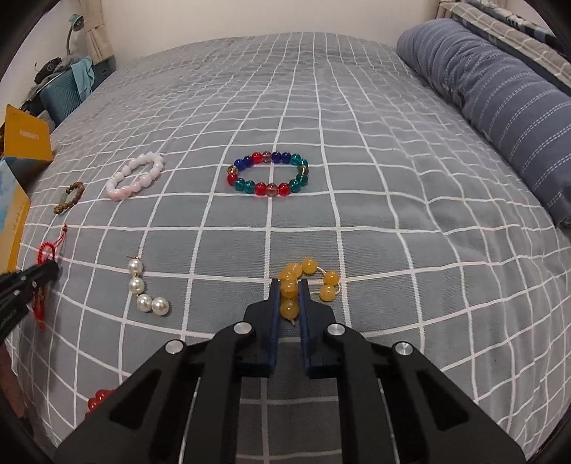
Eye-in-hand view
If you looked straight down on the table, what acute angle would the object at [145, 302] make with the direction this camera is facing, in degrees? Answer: about 48°
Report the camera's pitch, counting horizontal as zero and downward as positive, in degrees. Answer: about 56°
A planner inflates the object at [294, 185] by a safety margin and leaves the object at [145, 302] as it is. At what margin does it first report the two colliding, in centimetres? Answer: about 9.4 centimeters
